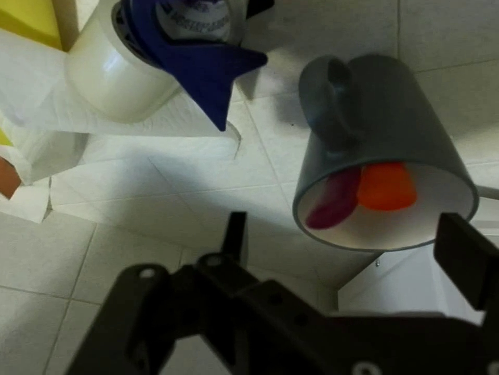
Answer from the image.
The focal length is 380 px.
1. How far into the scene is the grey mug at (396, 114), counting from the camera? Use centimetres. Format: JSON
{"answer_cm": 18.9}
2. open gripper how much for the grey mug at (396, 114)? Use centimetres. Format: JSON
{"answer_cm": 7.6}
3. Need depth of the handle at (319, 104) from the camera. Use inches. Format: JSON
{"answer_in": 6.6}
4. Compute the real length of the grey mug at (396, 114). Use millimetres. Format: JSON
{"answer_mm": 119}
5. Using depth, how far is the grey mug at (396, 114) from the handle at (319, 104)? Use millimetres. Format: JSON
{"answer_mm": 46}
